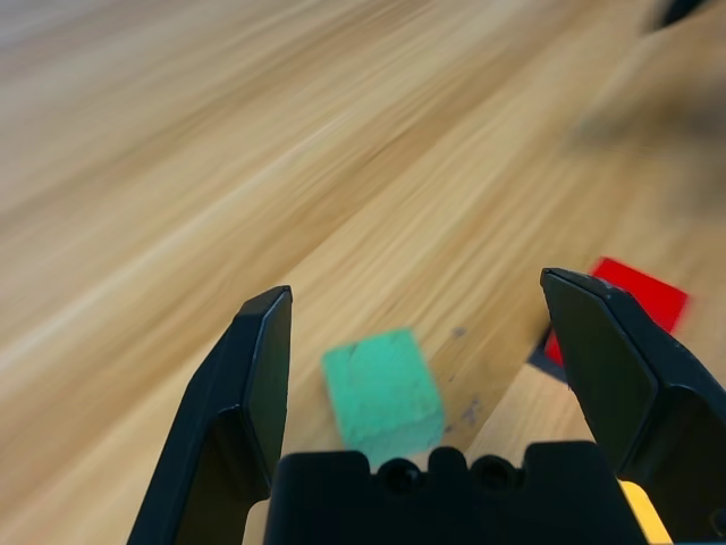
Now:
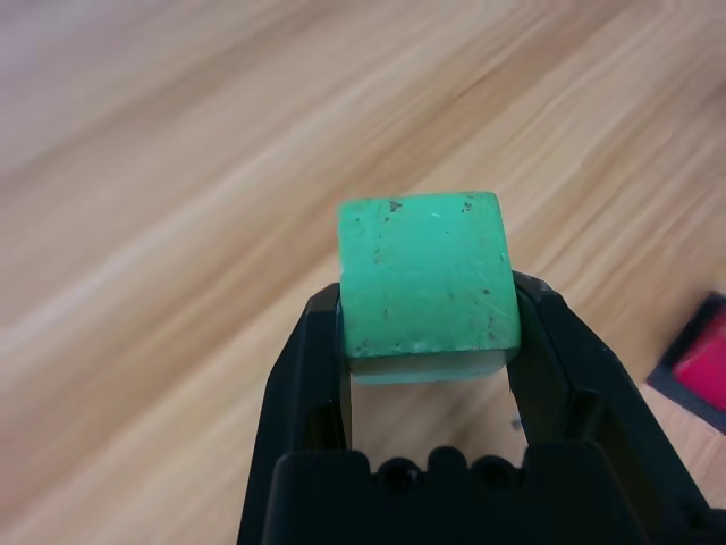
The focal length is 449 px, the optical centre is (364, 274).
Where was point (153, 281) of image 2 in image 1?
[116, 318]
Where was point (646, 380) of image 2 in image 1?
[528, 361]
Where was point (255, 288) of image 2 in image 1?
[209, 318]
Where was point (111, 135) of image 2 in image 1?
[72, 198]
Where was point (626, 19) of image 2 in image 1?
[503, 94]
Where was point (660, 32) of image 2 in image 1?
[528, 103]
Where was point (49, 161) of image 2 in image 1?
[12, 223]
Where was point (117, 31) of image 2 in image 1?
[74, 109]
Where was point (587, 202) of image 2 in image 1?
[478, 232]
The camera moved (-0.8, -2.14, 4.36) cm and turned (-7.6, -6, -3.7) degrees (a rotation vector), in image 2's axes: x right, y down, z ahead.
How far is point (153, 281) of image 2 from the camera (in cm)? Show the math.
Same point in image 1: (116, 318)
Lens distortion: small
Without the rotation = (116, 318) rotated by (7.6, 6, 3.7) degrees = (174, 244)
Shift in y = 244 - 281 = -37 px
Pixels from centre = 244 - 274 = -30 px
Depth = (focal length * move down - pixels from centre * move ahead) / shift = (449 * (-2.14) - (-30) * 4.36) / (-37) = (-960.86 - (-130.8)) / (-37) = -830.06 / (-37) = 22.4 cm
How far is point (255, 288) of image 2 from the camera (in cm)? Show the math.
Same point in image 1: (209, 318)
Lens distortion: small
Without the rotation = (209, 318) rotated by (7.6, 6, 3.7) degrees = (260, 250)
Shift in y = 250 - 288 = -38 px
Pixels from centre = 250 - 274 = -24 px
Depth = (focal length * move down - pixels from centre * move ahead) / shift = (449 * (-2.14) - (-24) * 4.36) / (-38) = (-960.86 - (-104.64)) / (-38) = -856.22 / (-38) = 22.5 cm
